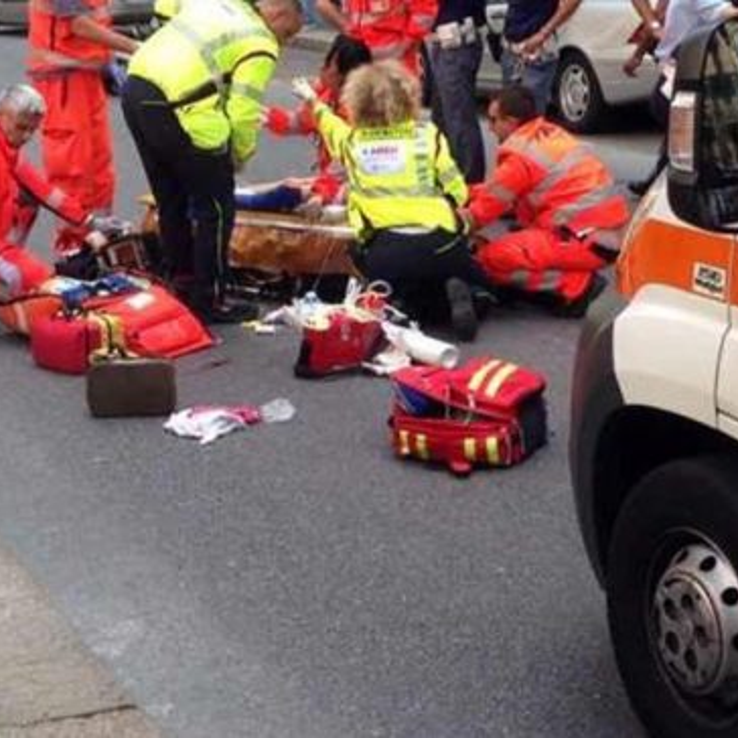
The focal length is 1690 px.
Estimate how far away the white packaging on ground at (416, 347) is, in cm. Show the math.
Opposite edges: (382, 324), (457, 363)
Physical size ≈ 36.0 cm
Size in pixels = √((457 − 382)² + (363 − 324)²) = 85 px
Distance from the camera = focal length × physical size ÷ size in pixels = 1690 × 36.0 ÷ 85 = 715.8 cm
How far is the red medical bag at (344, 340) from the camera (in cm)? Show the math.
Opposite edges: (298, 350), (384, 334)
Physical size ≈ 37.3 cm
Size in pixels = √((384 − 298)² + (350 − 334)²) = 87 px
Distance from the camera = focal length × physical size ÷ size in pixels = 1690 × 37.3 ÷ 87 = 724.6 cm
